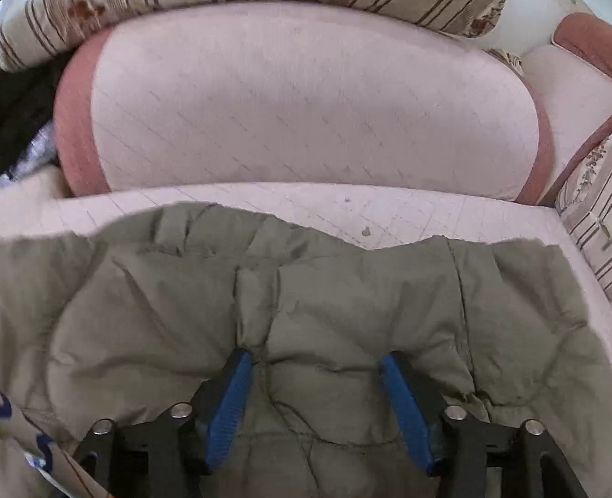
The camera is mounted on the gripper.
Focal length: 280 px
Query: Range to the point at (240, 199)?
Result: Roughly 11.5 inches
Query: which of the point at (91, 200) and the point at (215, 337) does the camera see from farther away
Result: The point at (91, 200)
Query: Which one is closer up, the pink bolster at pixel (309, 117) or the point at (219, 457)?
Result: The point at (219, 457)
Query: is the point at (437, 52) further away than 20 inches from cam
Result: No
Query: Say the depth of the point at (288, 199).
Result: Roughly 11.8 inches
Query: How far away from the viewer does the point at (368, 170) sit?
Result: Roughly 13.1 inches
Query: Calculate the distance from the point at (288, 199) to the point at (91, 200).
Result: Roughly 9.7 inches
